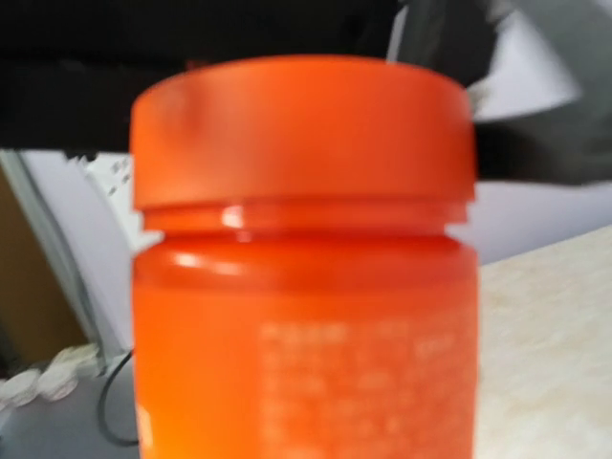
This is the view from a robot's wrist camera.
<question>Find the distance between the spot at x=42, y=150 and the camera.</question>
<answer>99 mm</answer>
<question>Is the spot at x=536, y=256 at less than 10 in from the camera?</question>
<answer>no</answer>
